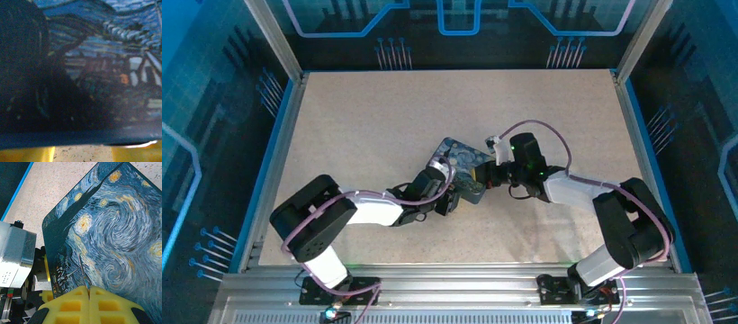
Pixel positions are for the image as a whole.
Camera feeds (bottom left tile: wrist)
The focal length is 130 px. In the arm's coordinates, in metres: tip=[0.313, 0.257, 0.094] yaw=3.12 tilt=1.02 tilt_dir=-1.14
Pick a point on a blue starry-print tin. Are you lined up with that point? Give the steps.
Blue starry-print tin: pixel (124, 229)
Spot straight below the gripper: (95, 293)
Offset right in the image ~ 0.029 m
Offset up in the image ~ 0.044 m
Image right, in the arm's axes = (cos(yaw), sin(yaw)) = (cos(3.12), sin(3.12)) = (-1.000, 0.022)
Image up, in the arm's axes = (-sin(yaw), cos(yaw)) = (-0.022, -1.000)
Move = offset right * image right + offset up * image up = 0.029 * (-1.000, 0.022) + 0.044 * (-0.022, -1.000) = (-0.030, -0.043) m
New position = tip + move = (0.313, 0.257) + (-0.030, -0.043) = (0.283, 0.214) m
Length of the move = sqrt((-0.030)**2 + (-0.043)**2) = 0.052 m
Lined up (within 0.02 m)? 0.052 >= 0.02, so no
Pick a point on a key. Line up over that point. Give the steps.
Key: pixel (82, 268)
Spot straight below the gripper: (95, 293)
Offset right in the image ~ -0.013 m
Offset up in the image ~ 0.021 m
Image right, in the arm's axes = (cos(yaw), sin(yaw)) = (cos(3.12), sin(3.12)) = (-1.000, 0.022)
Image up, in the arm's axes = (-sin(yaw), cos(yaw)) = (-0.022, -1.000)
Move = offset right * image right + offset up * image up = -0.013 * (-1.000, 0.022) + 0.021 * (-0.022, -1.000) = (0.013, -0.021) m
New position = tip + move = (0.313, 0.257) + (0.013, -0.021) = (0.326, 0.236) m
Length of the move = sqrt(0.013**2 + (-0.021)**2) = 0.025 m
Lined up before moving (within 0.02 m)? 0.025 >= 0.02, so no
